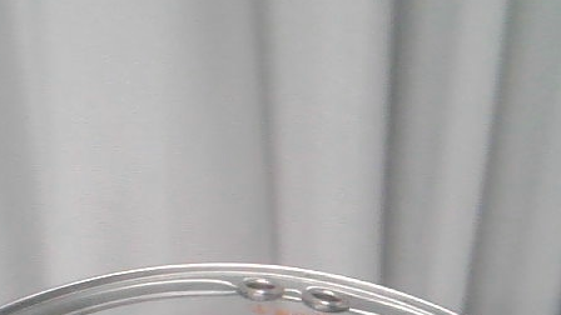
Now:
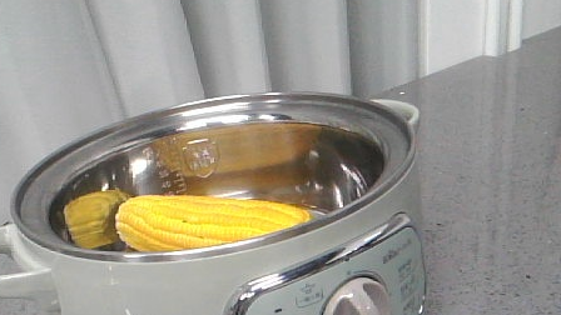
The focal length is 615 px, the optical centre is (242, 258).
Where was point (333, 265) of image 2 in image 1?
out of view
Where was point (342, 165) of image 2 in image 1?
out of view
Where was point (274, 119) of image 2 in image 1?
out of view
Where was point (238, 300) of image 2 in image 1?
out of view
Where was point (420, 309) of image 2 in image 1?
out of view
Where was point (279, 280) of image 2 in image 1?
out of view
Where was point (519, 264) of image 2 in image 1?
out of view
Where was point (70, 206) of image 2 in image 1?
out of view
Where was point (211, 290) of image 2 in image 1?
out of view
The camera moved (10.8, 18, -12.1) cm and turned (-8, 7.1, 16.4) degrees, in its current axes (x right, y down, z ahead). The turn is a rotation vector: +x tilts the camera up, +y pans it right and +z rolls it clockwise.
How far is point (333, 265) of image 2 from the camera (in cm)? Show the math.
Same point in image 1: out of view, so can't triangulate
Depth: about 28.5 cm
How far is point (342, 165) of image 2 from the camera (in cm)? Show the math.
Same point in image 1: out of view, so can't triangulate
Depth: about 42.4 cm
